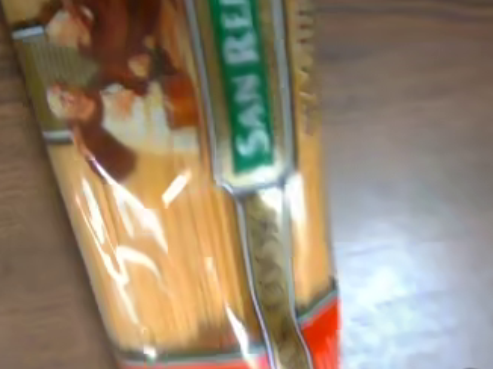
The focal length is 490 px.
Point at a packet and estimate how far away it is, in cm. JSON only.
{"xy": [161, 26], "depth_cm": 12.0}
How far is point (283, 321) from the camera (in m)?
0.162
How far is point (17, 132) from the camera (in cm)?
16.0
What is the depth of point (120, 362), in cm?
16.9
